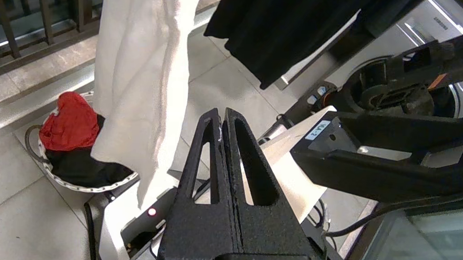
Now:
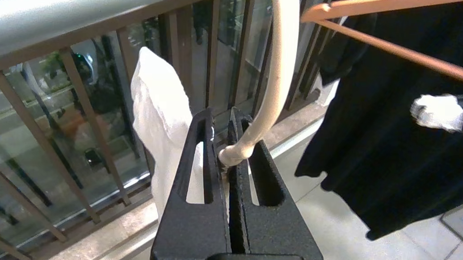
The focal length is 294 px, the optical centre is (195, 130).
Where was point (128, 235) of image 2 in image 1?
[19, 91]
